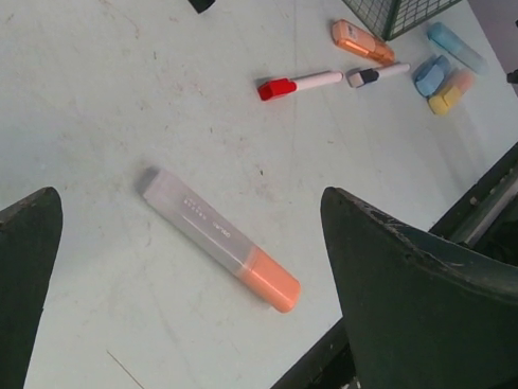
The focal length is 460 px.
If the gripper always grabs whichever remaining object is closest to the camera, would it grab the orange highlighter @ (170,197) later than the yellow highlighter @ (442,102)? no
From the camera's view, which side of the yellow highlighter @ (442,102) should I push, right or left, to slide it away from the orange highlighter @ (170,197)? left
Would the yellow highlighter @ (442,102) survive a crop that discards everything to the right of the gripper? no
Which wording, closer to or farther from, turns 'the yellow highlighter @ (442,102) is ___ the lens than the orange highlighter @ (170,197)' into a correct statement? farther from
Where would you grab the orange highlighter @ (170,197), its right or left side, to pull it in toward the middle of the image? right
